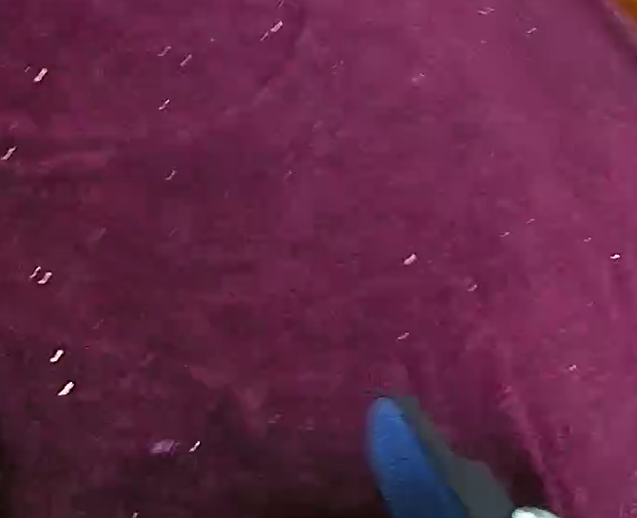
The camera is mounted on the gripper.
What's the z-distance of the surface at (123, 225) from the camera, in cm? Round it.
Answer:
15
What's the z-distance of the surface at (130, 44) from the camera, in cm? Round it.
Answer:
19
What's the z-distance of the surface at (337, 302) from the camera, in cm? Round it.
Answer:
16
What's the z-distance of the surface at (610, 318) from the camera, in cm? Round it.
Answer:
20
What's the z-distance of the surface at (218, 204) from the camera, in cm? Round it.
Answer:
16
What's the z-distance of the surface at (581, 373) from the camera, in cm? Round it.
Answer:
18
